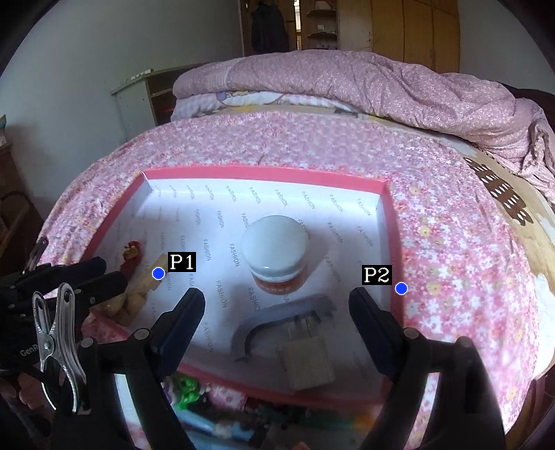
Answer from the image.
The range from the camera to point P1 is 6.4 inches.
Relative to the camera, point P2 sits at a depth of 4.6 inches.
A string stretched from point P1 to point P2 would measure 7.4 inches.
